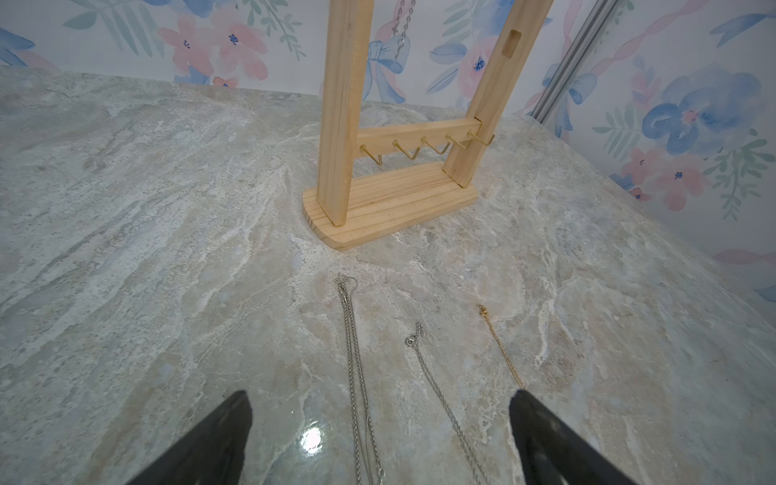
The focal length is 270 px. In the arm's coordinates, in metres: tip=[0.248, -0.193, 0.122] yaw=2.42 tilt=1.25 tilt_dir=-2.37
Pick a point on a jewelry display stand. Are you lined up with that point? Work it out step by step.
Jewelry display stand: at (359, 209)
Going straight down, the gripper lands at: (343, 459)
Gap right in the picture ≈ -0.005 m, ignoring height (the point only appears right of the landing spot because of the viewpoint)
Gap up in the picture ≈ 0.216 m
Picture right, in the arm's axes = (cos(yaw), sin(yaw)) = (cos(2.42), sin(2.42)) = (-0.751, 0.661)
Picture up, in the arm's axes = (-sin(yaw), cos(yaw)) = (-0.661, -0.751)
Move = gap right × picture right + gap up × picture up = -0.005 × (-0.751, 0.661) + 0.216 × (-0.661, -0.751) = (-0.139, -0.166) m
New position = tip + move = (0.248, -0.193) + (-0.139, -0.166) = (0.109, -0.359) m
Length of the move = √((-0.139)² + (-0.166)²) = 0.217 m
Lined up (within 0.02 m)? 0.217 ≥ 0.02, so no
